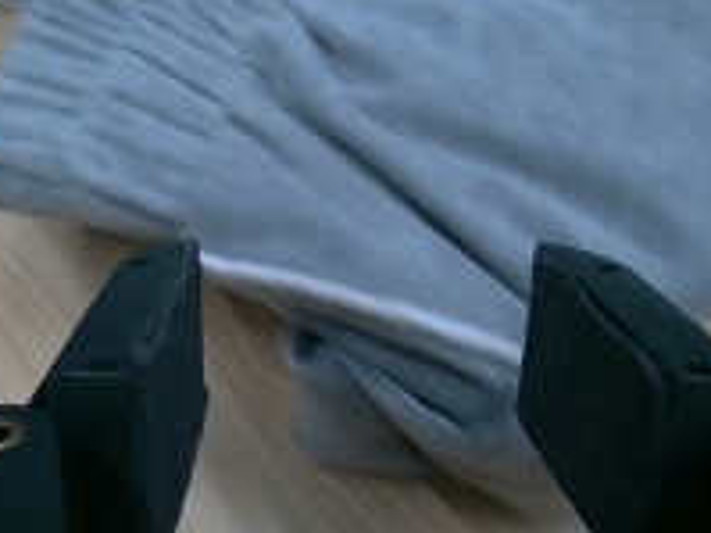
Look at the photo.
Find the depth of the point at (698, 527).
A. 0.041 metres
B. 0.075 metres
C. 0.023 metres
B
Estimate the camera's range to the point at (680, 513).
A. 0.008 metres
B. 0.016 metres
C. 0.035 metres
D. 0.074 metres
D
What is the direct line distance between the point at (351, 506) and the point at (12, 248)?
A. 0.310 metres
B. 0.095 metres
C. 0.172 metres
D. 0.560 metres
B
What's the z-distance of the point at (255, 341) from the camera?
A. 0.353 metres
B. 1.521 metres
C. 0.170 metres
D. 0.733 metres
C
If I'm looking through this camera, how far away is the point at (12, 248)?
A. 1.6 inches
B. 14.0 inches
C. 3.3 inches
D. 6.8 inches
D
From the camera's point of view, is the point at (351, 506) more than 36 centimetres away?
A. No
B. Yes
A
